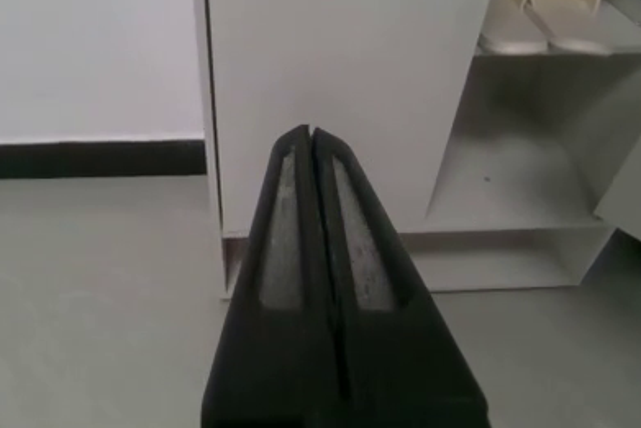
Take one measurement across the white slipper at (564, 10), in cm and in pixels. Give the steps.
Physical size ≈ 8.6 cm
Opposite edges: (528, 10), (597, 10)
Size in pixels = 597 - 528 = 69 px
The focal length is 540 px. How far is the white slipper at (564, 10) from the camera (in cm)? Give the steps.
Depth = focal length * physical size / size in pixels = 540 * 8.6 / 69 = 67.3 cm
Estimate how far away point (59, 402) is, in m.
0.69
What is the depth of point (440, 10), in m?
0.49
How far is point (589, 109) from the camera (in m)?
0.76
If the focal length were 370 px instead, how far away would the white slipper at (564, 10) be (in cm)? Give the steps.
Depth = focal length * physical size / size in pixels = 370 * 8.6 / 69 = 46.1 cm
